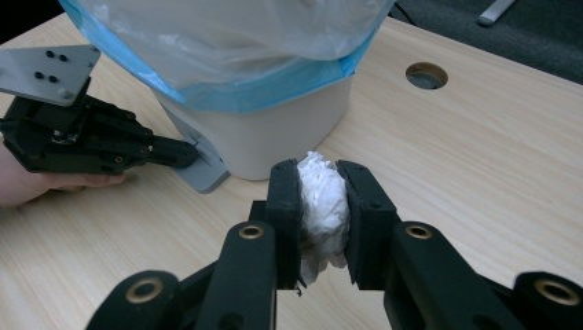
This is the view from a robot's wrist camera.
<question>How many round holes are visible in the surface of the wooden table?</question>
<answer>One hole</answer>
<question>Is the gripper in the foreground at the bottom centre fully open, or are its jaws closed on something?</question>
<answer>Closed on something</answer>
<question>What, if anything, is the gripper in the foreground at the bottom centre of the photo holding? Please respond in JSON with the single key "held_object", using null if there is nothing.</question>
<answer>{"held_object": "crumpled white tissue or paper"}</answer>
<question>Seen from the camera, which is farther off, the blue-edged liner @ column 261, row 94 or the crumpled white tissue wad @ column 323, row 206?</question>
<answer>blue-edged liner</answer>
